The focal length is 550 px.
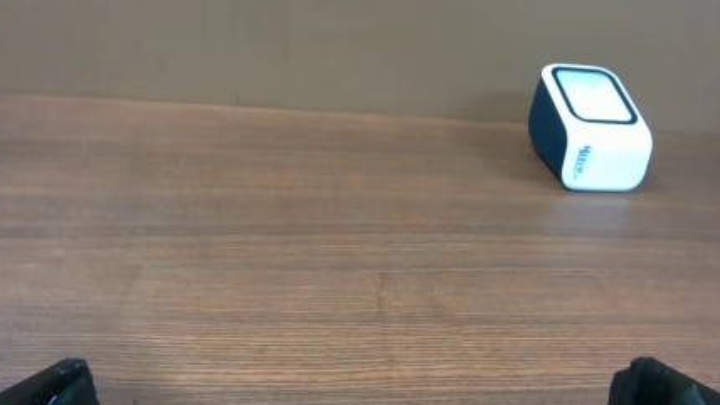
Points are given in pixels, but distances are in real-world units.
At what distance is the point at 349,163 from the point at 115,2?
0.930ft

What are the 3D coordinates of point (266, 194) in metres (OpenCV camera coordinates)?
(-0.079, -0.007, 0.463)

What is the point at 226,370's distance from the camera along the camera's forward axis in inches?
12.05

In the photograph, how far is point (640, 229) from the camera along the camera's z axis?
48.0cm

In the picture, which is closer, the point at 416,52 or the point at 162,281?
the point at 162,281

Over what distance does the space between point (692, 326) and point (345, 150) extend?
32.8 centimetres

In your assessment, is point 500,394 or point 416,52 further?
point 416,52

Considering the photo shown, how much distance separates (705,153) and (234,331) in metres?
0.588

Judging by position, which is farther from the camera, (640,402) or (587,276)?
(587,276)

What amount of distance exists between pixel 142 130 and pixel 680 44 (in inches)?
23.57

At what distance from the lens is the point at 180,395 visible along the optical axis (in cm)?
28.9

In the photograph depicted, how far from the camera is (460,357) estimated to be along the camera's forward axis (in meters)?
0.333

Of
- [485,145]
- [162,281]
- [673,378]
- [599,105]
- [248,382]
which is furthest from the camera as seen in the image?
[485,145]

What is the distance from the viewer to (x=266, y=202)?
0.453 m

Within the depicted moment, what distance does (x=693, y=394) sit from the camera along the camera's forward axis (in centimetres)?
7.8

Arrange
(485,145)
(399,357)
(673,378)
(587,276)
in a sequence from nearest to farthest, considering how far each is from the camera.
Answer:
1. (673,378)
2. (399,357)
3. (587,276)
4. (485,145)

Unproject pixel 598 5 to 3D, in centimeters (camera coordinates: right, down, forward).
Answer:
(25.8, -21.3, 58.4)

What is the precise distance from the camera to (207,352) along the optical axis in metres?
0.316

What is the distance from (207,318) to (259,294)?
3.7cm

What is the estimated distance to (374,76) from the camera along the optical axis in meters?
0.606

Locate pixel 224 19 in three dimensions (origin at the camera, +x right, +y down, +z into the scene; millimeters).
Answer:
(-139, -188, 556)

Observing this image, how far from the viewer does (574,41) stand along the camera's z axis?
23.77 inches

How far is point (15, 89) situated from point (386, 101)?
0.398m
